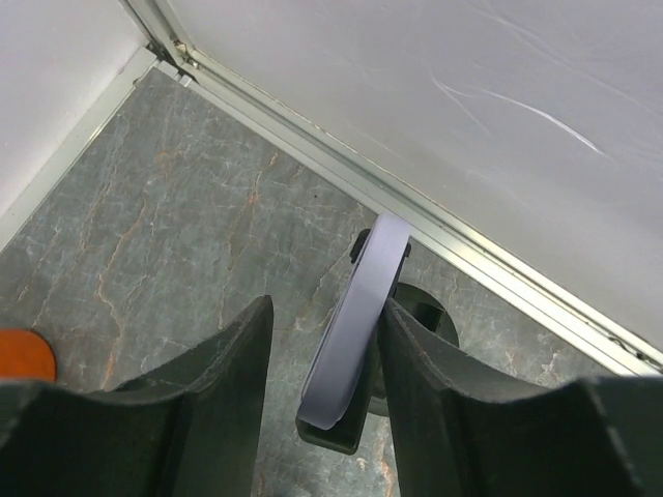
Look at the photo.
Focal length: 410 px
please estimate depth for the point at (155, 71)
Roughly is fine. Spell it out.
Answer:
Forty centimetres
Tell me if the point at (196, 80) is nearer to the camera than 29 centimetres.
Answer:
No
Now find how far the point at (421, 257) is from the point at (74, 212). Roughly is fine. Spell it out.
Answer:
Thirty-three centimetres
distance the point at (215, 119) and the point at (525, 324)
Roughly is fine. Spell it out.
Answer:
Thirty-four centimetres
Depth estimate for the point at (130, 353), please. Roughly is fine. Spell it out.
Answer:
Thirty-six centimetres
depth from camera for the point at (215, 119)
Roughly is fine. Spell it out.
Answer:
Thirty-nine centimetres
